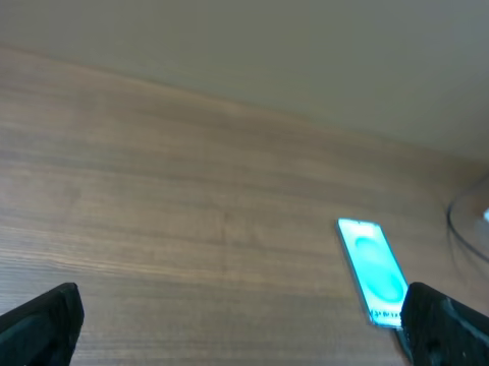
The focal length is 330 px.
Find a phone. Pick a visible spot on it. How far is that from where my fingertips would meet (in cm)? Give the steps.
Where the fingertips would meet: pixel (241, 300), depth ~ 9.5 cm
Phone: pixel (372, 259), depth ~ 41.4 cm
Forward = object depth - fingertip depth = 41.4 - 9.5 = 31.9 cm
Right of the fingertips ~ 16.1 cm
Down from the fingertips ~ 6.2 cm
Distance = sqrt(forward**2 + right**2 + down**2) = sqrt(31.9**2 + 16.1**2 + 6.2**2) = 36.3 cm
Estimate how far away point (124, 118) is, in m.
0.488
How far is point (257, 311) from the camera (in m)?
0.321
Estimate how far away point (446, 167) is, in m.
0.709
